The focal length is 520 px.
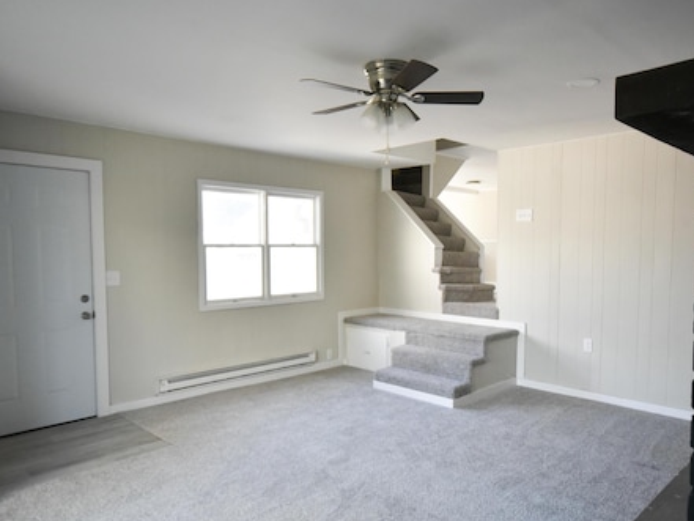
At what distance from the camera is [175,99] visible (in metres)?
3.56

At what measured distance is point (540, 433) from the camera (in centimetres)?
382

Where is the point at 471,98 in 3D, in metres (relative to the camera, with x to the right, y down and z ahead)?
(0.65, -0.84, 2.74)

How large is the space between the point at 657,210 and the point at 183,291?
4.15 m

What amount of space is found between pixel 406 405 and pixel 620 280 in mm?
2160

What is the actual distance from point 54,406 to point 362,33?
356 cm

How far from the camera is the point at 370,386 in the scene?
5164 millimetres

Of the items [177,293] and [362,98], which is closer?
[362,98]

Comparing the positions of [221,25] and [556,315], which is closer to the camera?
[221,25]

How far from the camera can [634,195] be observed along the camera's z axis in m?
4.39

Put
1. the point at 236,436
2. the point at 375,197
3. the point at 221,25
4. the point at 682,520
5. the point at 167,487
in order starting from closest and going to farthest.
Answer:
the point at 682,520, the point at 221,25, the point at 167,487, the point at 236,436, the point at 375,197

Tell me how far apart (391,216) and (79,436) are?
3.99m

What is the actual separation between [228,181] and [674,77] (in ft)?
13.6

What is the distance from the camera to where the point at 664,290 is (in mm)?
4229

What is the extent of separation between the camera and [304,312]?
577 cm

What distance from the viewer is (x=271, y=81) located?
3.15 metres

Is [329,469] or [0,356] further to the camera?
[0,356]

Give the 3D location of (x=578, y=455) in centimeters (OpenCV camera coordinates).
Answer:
(154, 130, 341)

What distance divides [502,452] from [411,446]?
0.62m

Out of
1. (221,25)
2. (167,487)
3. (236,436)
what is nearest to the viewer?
(221,25)

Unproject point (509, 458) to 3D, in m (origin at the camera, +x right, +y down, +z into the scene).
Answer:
(1.07, 1.31, 3.38)

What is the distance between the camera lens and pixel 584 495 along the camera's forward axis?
2857 millimetres

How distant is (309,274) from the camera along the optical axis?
19.2 ft
